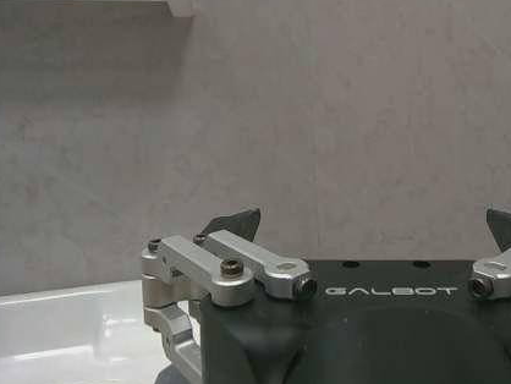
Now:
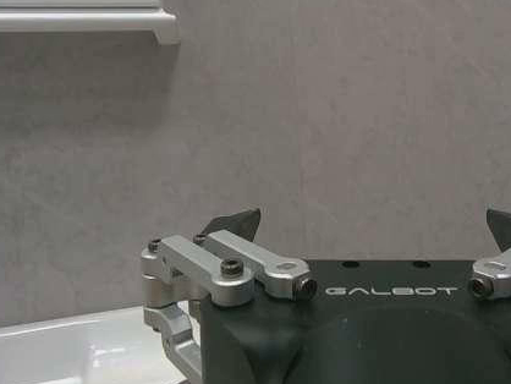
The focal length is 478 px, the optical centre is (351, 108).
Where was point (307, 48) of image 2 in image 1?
[322, 24]
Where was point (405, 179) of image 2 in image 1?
[418, 160]
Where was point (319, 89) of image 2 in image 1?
[334, 67]
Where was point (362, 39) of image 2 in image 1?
[378, 17]
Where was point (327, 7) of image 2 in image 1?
out of view
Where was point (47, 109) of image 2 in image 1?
[60, 79]
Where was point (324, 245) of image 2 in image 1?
[335, 223]
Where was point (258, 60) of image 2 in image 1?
[273, 35]
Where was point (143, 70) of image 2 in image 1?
[157, 42]
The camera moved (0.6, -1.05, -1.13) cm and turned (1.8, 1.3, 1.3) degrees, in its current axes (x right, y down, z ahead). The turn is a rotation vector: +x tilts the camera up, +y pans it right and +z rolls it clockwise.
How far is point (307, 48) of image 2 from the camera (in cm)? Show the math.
In image 1: (322, 24)
Lens distortion: small
Corrected for the turn = (322, 24) rotated by (-1.8, -1.3, -1.3) degrees = (310, 40)
Shift in y = 40 − 48 = -8 px, too small to triangulate
Depth by eye ≈ 75.6 cm
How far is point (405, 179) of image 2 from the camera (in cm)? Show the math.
In image 1: (418, 160)
Lens distortion: small
Corrected for the turn = (418, 160) rotated by (-1.8, -1.3, -1.3) degrees = (409, 174)
Shift in y = 174 − 179 = -5 px, too small to triangulate
Depth by eye ≈ 78.8 cm
